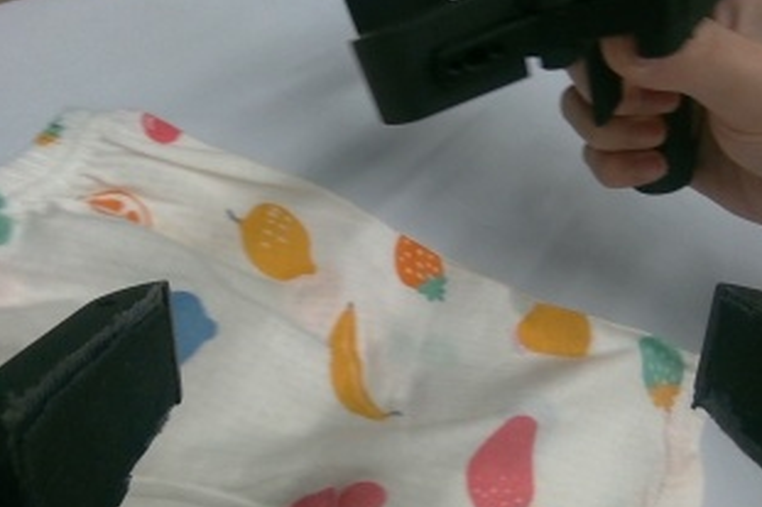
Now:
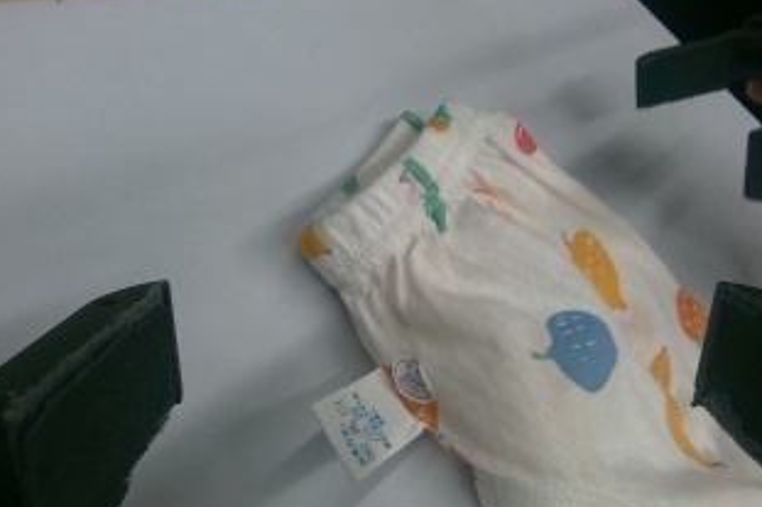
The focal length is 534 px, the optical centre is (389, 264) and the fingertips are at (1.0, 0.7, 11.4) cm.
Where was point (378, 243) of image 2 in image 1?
out of view
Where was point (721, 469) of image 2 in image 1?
[394, 418]
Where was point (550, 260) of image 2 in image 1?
[139, 249]
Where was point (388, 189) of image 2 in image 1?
out of view
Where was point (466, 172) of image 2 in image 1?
[79, 177]
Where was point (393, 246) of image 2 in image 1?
out of view
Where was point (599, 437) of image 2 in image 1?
[186, 418]
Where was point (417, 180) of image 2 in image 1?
out of view
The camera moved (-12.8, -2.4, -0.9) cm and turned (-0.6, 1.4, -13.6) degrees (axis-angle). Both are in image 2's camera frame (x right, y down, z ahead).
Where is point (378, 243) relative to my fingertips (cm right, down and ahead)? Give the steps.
Match in image 1: out of view, so can't triangulate
Depth by eye ~ 15.1 cm
Right of the camera = (x - centre x) * depth / focal length = (378 - 389) * 15.1 / 534 = -0.3 cm
Down from the camera = (y - centre y) * depth / focal length = (243 - 264) * 15.1 / 534 = -0.6 cm
From the fingertips = (right, down, depth) - fingertips = (-0.3, -0.6, 15.1) - (1.0, 0.7, 11.4) = (-1.3, -1.3, 3.7) cm
Between the fingers? no
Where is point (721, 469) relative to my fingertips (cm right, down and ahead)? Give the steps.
Match in image 1: (394, 418)
Lens distortion: small
Without the rotation = (394, 418) rotated by (0.6, -1.4, 13.6) degrees = (345, 407)
Parallax in x = 345 - 721 = -376 px
Pixels from centre = 345 - 389 = -44 px
Depth = (focal length * move right - pixels from centre * move ahead) / parallax = (534 * (-12.8) - (-44) * (-0.9)) / (-376) = (-6835.2 - 39.6) / (-376) = -6874.8 / (-376) = 18.3 cm
Right of the camera = (x - centre x) * depth / focal length = (721 - 389) * 18.3 / 534 = 11.4 cm
Down from the camera = (y - centre y) * depth / focal length = (469 - 264) * 18.3 / 534 = 7.0 cm
From the fingertips = (right, down, depth) - fingertips = (11.4, 7.0, 18.3) - (1.0, 0.7, 11.4) = (10.4, 6.3, 6.9) cm
Between the fingers? no
